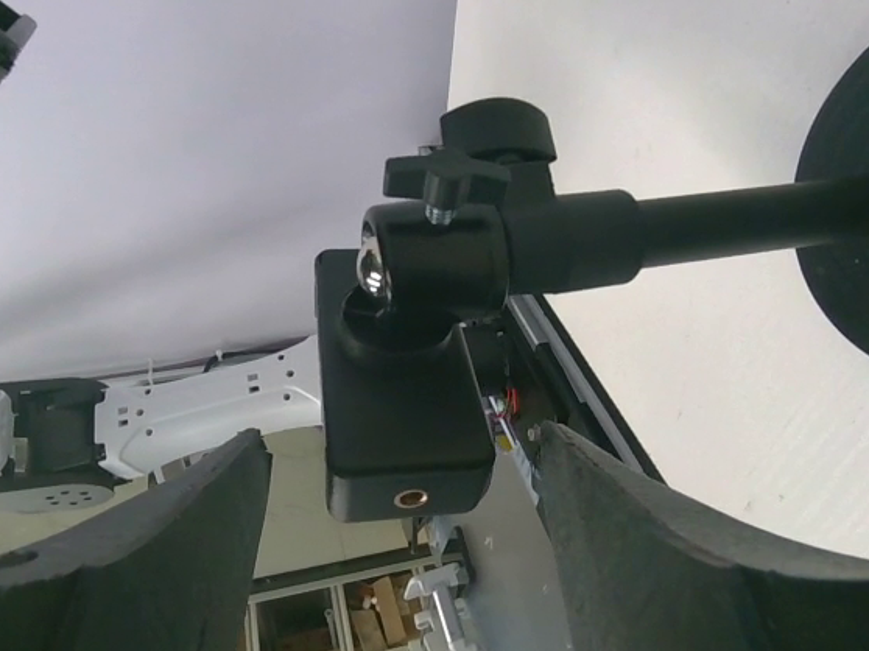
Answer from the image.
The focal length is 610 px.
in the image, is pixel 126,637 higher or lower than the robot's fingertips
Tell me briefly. In the image, pixel 126,637 appears lower than the robot's fingertips.
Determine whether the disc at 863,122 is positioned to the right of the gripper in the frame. Yes.
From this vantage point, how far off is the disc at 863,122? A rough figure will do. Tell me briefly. The z-distance from the camera to the disc at 863,122 is 7 in.
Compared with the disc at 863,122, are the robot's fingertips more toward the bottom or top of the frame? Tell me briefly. The robot's fingertips are closer to the bottom edge than the disc at 863,122.
